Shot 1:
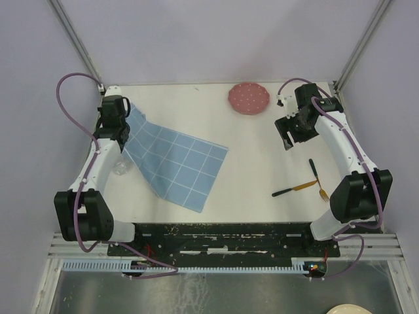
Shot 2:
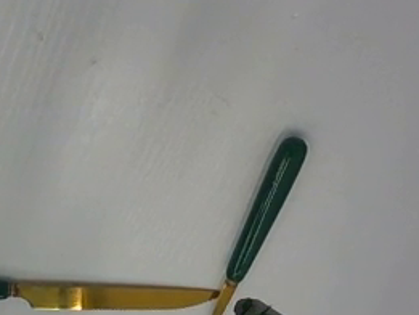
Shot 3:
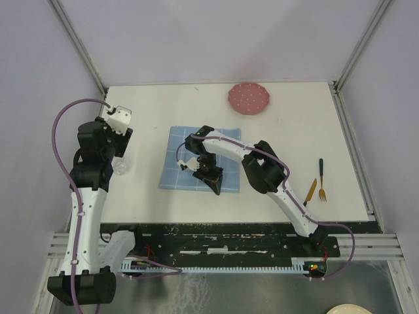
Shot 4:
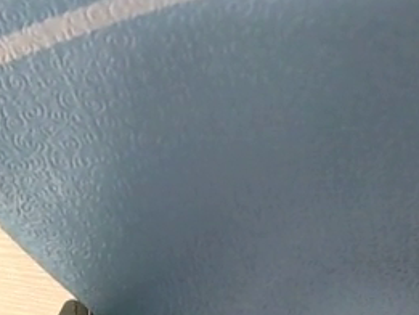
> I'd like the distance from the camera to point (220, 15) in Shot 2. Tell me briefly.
The scene depth at point (220, 15) in Shot 2 is 28.8 cm.
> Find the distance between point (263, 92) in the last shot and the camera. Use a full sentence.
From where the picture was taken, point (263, 92) in the last shot is about 8.1 cm away.
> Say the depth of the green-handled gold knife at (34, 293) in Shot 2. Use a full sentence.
Along the camera's viewing axis, the green-handled gold knife at (34, 293) in Shot 2 is 31.9 cm out.
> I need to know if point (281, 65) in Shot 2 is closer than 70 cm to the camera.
Yes
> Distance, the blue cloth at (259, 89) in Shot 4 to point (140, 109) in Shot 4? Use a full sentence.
Measured in 3D, the distance from the blue cloth at (259, 89) in Shot 4 to point (140, 109) in Shot 4 is 1.7 cm.
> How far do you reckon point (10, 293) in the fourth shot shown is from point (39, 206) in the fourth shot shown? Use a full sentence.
Between point (10, 293) in the fourth shot shown and point (39, 206) in the fourth shot shown, the distance is 6.2 cm.
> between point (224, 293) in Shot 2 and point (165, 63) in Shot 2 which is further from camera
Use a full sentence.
Of point (224, 293) in Shot 2 and point (165, 63) in Shot 2, the one with the larger depth is point (224, 293) in Shot 2.
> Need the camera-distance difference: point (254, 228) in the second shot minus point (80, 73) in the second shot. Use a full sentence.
Depth-wise, point (254, 228) in the second shot exceeds point (80, 73) in the second shot by 4.4 cm.
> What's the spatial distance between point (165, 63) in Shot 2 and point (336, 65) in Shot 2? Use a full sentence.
The distance of point (165, 63) in Shot 2 from point (336, 65) in Shot 2 is about 7.9 cm.
